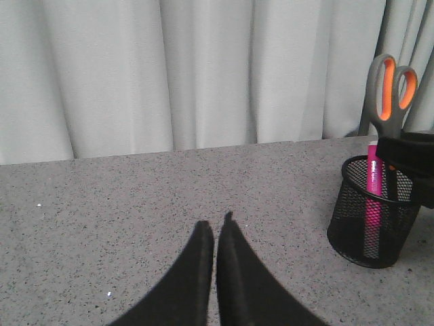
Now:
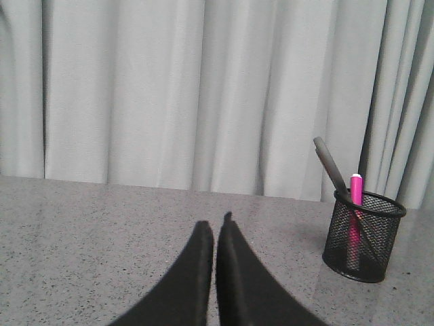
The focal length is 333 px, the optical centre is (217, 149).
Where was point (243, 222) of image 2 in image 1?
[236, 193]
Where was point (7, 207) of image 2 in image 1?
out of view
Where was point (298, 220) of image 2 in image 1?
[297, 177]
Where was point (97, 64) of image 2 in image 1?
[17, 15]
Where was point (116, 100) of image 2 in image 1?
[57, 56]
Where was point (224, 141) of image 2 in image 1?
[205, 91]
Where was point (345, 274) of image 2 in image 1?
[353, 259]
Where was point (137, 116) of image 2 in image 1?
[91, 73]
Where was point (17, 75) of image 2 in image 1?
out of view
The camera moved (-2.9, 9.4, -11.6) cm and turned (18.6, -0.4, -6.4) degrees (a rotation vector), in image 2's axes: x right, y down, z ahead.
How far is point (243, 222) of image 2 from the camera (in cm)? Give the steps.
Same point in image 1: (236, 193)
Lens distortion: small
Corrected for the turn = (236, 193) rotated by (-18.6, 0.4, 6.4) degrees = (228, 314)
Disparity in y = 314 - 222 = 92 px
Pixels from centre = 314 - 149 = 165 px
Depth = (focal length * move down - pixels from centre * move ahead) / disparity = (333 * 9.4 - 165 * (-11.6)) / 92 = (3130.2 - (-1914)) / 92 = 5044.2 / 92 = 54.8 cm
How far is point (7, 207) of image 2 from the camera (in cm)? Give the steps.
Same point in image 1: out of view, so can't triangulate
Depth by eye: about 47.3 cm
